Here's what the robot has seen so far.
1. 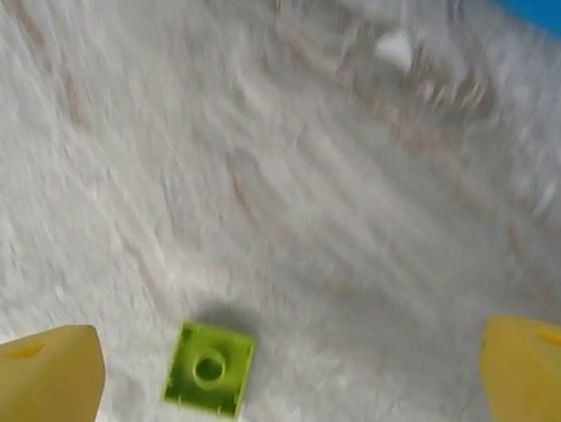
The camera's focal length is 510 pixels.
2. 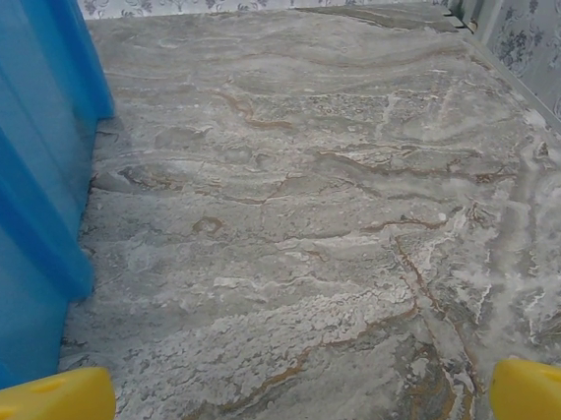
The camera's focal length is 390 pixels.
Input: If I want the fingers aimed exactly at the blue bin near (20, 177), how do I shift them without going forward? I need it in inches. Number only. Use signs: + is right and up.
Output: (-3.7, +1.4)
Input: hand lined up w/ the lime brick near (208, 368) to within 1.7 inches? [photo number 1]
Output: no
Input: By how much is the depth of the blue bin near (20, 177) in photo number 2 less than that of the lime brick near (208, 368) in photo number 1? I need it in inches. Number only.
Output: 3.0
